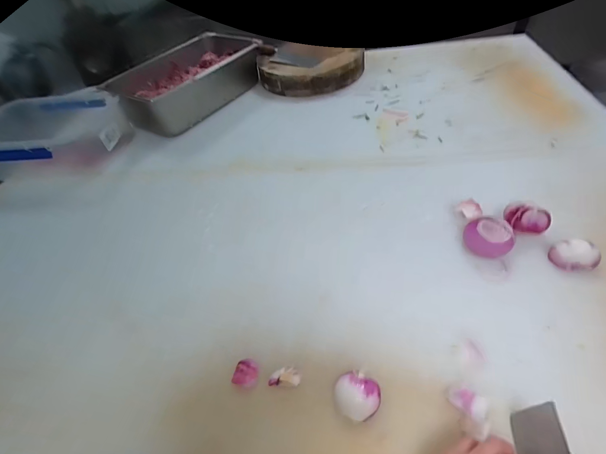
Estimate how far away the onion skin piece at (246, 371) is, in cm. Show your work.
Edge pixels: (245, 358), (245, 387)
True size ≈ 4.7 cm
Size in pixels = 387 - 358 = 29 px
Focal length ≈ 320 px
Depth = focal length * true size / size in pixels = 320 * 4.7 / 29 = 51.9 cm
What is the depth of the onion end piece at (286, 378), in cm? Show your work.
Edge pixels: (269, 378), (300, 379)
True size ≈ 5.0 cm
Size in pixels = sqrt((300 - 269)^2 + (379 - 378)^2) = 31 px
Depth = focal length * true size / size in pixels = 320 * 5.0 / 31 = 51.6 cm
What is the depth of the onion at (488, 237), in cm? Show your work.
Edge pixels: (462, 237), (515, 237)
True size ≈ 9.9 cm
Size in pixels = 515 - 462 = 53 px
Depth = focal length * true size / size in pixels = 320 * 9.9 / 53 = 59.8 cm
